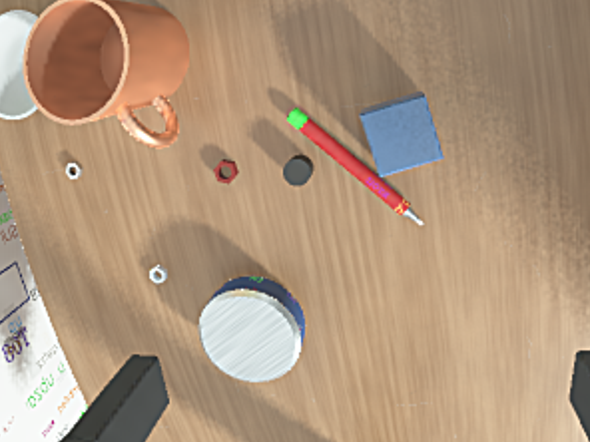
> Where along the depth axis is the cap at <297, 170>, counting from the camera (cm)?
Estimated at 38.4 cm.
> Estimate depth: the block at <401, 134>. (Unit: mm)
It's 339 mm away.
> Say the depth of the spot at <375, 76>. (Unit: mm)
Somewhere near 373 mm.
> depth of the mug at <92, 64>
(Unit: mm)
Its depth is about 388 mm.
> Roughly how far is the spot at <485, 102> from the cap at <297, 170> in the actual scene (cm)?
14.5 cm or so.
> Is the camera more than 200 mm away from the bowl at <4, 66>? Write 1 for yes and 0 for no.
1
